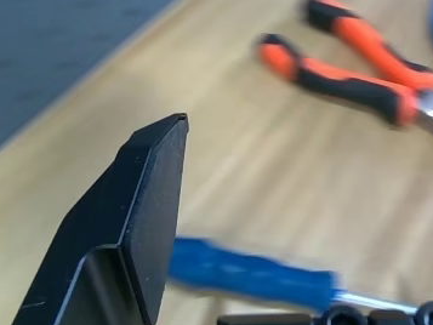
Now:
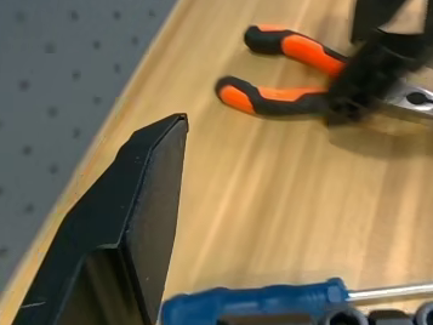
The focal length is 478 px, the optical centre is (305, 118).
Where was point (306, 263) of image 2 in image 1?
[303, 246]
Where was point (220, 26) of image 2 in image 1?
out of view
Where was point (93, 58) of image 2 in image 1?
out of view
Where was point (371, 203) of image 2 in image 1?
[387, 207]
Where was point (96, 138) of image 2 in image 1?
[120, 52]
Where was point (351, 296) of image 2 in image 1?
[342, 295]
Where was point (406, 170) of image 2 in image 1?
[432, 186]
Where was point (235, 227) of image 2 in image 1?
[238, 187]
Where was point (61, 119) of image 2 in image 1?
[94, 17]
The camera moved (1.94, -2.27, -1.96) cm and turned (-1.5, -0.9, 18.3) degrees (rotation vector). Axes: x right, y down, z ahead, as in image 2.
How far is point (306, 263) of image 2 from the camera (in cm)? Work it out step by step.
Match in image 1: (303, 246)
Lens distortion: small
With the camera's turn undone = (303, 246) rotated by (1.5, 0.9, -18.3) degrees = (348, 226)
Disparity in x = 348 - 306 = 42 px
Pixels from centre = 348 - 305 = 43 px
Depth = (focal length × move right - pixels from centre × move ahead) / disparity = (478 × 1.94 - 43 × (-1.96)) / 42 = (927.32 - (-84.28)) / 42 = 1011.6 / 42 = 24.1 cm
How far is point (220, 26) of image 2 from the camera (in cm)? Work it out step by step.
Match in image 1: out of view, so can't triangulate
Depth ≈ 33.5 cm
